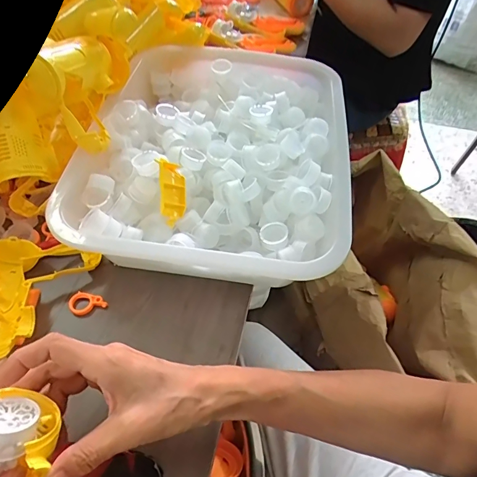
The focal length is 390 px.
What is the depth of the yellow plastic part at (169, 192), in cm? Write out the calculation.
Opposite edges: (166, 159), (172, 227)
True size ≈ 7.6 cm
Apparent size = √((172 − 166)² + (227 − 159)²) = 68 px
Distance = focal length × true size ÷ apparent size = 390 × 7.6 ÷ 68 = 43.6 cm
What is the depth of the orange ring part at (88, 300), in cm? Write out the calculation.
Opposite edges: (68, 303), (107, 303)
True size ≈ 4.2 cm
Apparent size = 107 − 68 = 39 px
Distance = focal length × true size ÷ apparent size = 390 × 4.2 ÷ 39 = 42.0 cm
